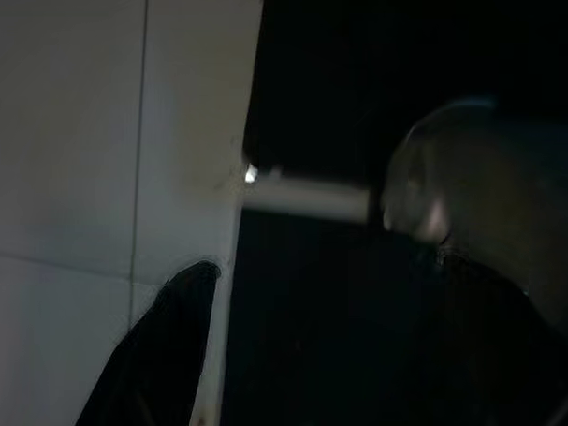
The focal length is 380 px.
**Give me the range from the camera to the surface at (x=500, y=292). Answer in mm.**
It's 81 millimetres away.

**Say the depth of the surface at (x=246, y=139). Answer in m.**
About 0.533 metres from the camera.

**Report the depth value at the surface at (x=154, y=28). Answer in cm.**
54.3 centimetres, roughly.

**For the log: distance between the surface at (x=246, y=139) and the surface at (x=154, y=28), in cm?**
Close to 20.9 centimetres.

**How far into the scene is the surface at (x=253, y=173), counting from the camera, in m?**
Somewhere near 0.536 metres.

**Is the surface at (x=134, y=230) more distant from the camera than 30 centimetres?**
yes

